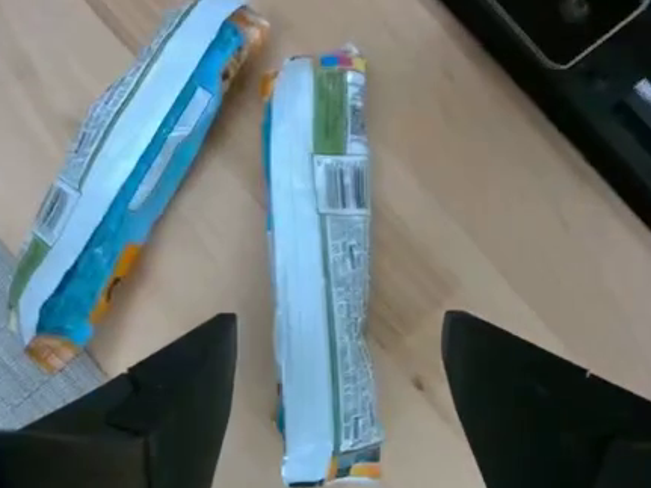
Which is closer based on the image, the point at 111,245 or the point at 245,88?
the point at 111,245

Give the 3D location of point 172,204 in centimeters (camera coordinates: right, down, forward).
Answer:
(-5.2, -1.3, 16.5)

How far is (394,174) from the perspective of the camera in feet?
0.56

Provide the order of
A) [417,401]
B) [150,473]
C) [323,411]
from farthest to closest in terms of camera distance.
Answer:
[417,401] > [323,411] > [150,473]

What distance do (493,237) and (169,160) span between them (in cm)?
11.2

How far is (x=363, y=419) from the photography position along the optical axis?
0.15 meters

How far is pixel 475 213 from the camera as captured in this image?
17.4 centimetres

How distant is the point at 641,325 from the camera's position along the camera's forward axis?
175 millimetres

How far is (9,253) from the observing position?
0.16 metres

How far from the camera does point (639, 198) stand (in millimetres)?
177

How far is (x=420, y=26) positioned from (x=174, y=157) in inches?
3.84

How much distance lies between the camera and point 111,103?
0.14 meters

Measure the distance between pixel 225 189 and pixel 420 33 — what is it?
88 millimetres

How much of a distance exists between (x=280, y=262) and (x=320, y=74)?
61 millimetres

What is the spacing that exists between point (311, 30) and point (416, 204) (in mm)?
71

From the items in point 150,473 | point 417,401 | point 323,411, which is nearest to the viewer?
point 150,473

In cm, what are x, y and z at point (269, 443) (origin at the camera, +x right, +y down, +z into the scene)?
(-1.9, 6.6, 16.1)

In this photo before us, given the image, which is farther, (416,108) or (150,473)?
(416,108)

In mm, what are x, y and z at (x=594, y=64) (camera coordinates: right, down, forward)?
(82, -55, 154)

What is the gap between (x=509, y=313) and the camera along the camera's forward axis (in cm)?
17.2

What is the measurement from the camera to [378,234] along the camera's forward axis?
0.17 m

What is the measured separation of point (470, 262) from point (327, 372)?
0.07 meters
